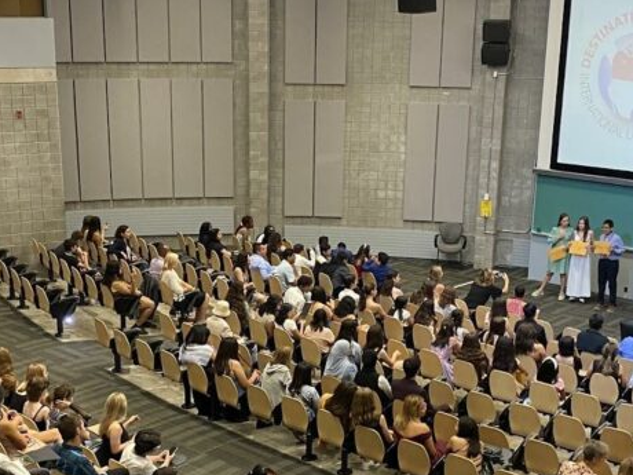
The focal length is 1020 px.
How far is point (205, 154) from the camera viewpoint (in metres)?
18.6

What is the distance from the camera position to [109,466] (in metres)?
7.73

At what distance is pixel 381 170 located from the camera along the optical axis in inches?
733

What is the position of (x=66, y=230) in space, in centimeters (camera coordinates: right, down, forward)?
(-436, -11, 1784)

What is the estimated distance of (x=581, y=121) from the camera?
1666cm

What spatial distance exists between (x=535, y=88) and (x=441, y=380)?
832 centimetres

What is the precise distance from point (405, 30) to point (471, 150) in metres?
2.42

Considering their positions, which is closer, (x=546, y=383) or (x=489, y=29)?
(x=546, y=383)

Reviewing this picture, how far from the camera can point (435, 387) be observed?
10093 millimetres

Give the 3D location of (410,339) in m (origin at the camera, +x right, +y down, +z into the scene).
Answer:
(1.13, 1.22, 12.10)

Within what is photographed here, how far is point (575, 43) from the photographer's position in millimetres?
16604

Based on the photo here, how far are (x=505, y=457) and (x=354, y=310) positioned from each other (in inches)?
149

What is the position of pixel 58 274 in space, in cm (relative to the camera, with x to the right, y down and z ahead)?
(-379, 55, 1495)

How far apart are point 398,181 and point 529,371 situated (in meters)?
8.14

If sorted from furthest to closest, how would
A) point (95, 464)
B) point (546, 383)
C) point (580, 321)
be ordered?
point (580, 321), point (546, 383), point (95, 464)

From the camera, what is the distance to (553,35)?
16.9 m

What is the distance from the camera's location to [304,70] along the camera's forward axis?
18.5 meters

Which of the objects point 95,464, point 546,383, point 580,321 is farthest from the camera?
point 580,321

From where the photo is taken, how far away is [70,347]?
1303cm

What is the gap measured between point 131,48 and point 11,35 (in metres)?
2.26

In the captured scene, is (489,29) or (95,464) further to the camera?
(489,29)

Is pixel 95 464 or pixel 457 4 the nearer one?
pixel 95 464

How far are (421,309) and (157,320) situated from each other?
129 inches
